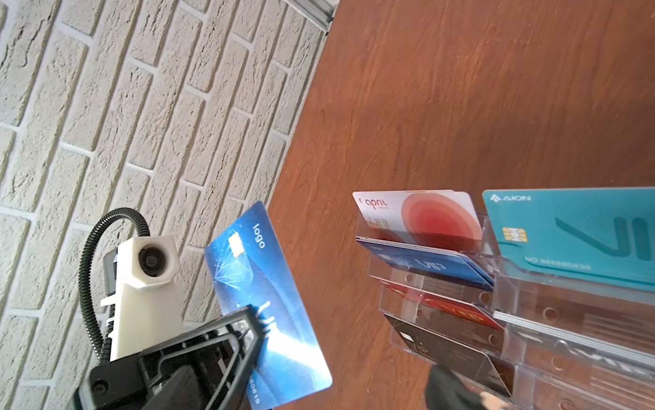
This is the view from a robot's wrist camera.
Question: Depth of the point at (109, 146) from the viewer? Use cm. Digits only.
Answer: 50.6

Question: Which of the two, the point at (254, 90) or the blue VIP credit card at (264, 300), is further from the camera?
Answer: point at (254, 90)

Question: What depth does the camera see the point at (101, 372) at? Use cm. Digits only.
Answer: 15.9

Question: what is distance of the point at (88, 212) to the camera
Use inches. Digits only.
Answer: 19.9

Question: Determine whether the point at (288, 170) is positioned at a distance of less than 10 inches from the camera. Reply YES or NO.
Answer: NO.

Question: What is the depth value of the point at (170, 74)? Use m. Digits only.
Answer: 0.540

